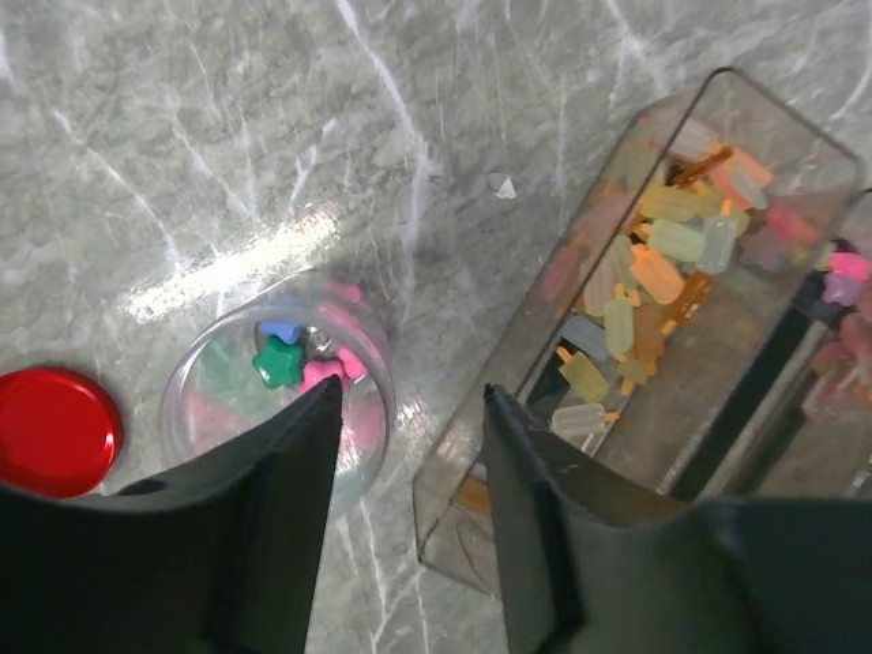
The Euclidean distance from the gripper fingertips to the red lid is twenty centimetres.
